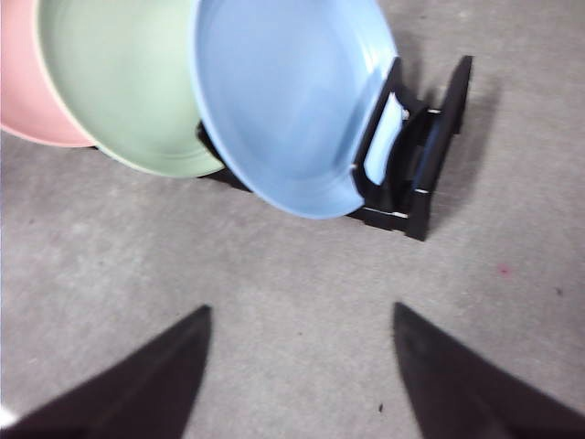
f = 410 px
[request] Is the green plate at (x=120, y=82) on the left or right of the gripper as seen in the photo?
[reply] left
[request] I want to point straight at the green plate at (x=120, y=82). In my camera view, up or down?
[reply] up
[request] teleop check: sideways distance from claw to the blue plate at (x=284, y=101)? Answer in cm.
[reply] 1.1 left
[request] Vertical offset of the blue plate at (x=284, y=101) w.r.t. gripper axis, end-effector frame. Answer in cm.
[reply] 4.3 up
